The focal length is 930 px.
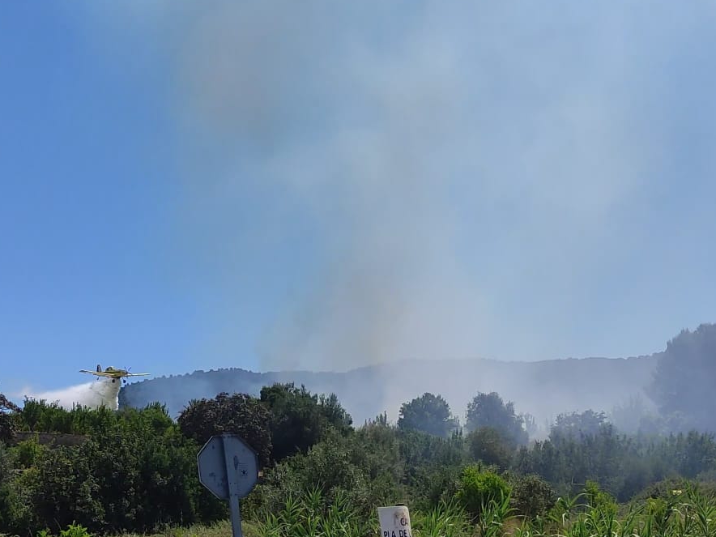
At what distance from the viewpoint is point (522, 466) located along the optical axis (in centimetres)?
7846

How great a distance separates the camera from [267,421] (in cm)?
4697

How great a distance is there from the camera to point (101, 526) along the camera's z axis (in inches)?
1072

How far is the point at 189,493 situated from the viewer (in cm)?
2877

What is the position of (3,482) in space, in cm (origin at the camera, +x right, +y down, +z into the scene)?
(-1190, 719, 2985)

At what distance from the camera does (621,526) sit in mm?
11300

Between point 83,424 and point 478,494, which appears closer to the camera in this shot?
point 478,494

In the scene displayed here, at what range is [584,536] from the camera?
1103cm

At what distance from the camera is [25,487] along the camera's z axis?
29.1 meters

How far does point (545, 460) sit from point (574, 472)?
8.83ft

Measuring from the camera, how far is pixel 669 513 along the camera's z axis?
12701 mm

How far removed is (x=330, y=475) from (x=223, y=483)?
15.5 m

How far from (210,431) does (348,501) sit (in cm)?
2886

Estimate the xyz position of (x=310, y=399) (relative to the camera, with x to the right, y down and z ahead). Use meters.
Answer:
(-2.52, 6.91, 48.11)

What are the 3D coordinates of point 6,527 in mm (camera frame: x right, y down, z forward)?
(-10936, 8071, 27562)

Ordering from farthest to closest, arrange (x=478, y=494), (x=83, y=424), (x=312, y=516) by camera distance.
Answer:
(x=83, y=424), (x=478, y=494), (x=312, y=516)

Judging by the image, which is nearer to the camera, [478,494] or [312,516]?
[312,516]

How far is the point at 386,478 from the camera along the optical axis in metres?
25.2

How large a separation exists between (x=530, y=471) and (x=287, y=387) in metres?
32.8

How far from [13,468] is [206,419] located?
15.1m

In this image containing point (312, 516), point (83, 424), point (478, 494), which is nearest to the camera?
point (312, 516)

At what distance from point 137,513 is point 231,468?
22.3 m
